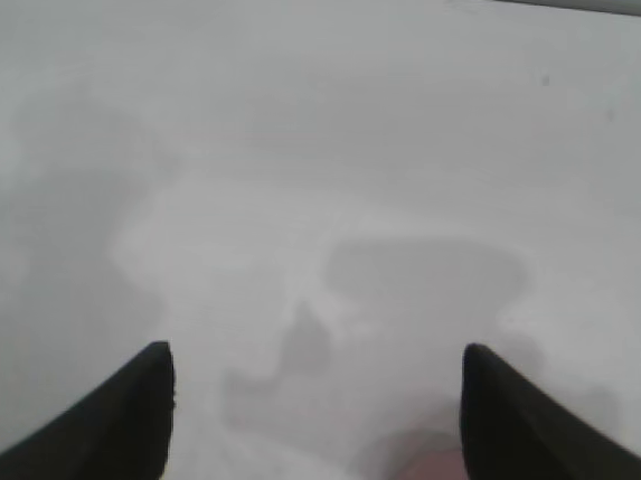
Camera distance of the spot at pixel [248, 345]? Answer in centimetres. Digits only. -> 30.4
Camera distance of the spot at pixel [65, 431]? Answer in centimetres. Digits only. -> 8.5
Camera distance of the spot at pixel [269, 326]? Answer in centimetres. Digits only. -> 30.5
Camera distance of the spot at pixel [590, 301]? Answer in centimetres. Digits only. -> 27.7
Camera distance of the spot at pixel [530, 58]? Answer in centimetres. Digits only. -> 31.0
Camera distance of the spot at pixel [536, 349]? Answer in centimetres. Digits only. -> 27.7
